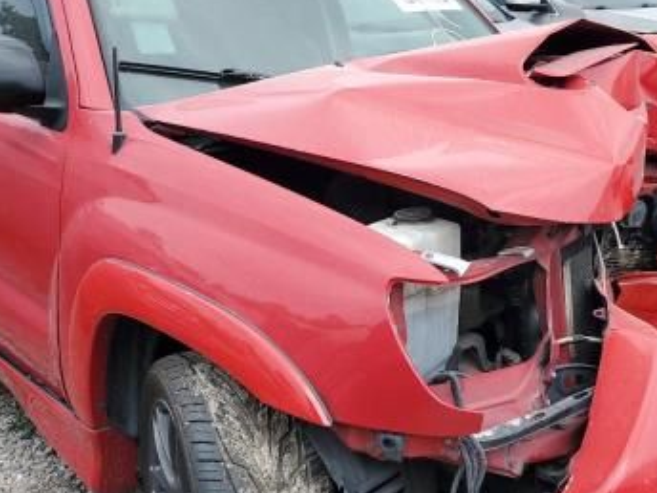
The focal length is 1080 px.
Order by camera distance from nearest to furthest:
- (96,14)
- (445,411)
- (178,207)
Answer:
(445,411) < (178,207) < (96,14)

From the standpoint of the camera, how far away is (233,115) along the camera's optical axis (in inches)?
102

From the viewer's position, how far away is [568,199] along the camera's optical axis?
2.31m

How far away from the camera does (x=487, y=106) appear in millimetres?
2570

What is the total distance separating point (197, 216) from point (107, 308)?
1.28 feet

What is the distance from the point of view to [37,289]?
10.3ft

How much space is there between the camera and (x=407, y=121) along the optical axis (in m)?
2.49

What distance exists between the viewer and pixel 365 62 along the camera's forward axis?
300 centimetres

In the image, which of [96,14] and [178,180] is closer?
[178,180]

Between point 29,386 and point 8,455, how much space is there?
60 cm

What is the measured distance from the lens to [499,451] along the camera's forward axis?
2174mm

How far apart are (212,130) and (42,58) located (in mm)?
825

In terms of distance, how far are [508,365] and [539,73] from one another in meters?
0.80

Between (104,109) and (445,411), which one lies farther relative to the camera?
(104,109)

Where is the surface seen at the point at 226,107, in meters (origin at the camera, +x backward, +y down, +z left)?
(-2.67, -0.33, 0.25)

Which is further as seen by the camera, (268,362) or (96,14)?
(96,14)

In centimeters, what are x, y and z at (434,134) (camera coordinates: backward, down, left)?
(-246, -25, -24)

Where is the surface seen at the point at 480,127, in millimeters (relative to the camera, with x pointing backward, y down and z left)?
(-2506, -273, -349)

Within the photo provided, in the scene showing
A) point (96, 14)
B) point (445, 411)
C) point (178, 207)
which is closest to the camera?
point (445, 411)

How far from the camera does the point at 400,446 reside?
7.00 ft

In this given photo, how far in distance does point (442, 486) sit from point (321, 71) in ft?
3.75

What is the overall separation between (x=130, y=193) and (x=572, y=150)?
41.3 inches

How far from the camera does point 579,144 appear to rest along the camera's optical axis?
247 centimetres
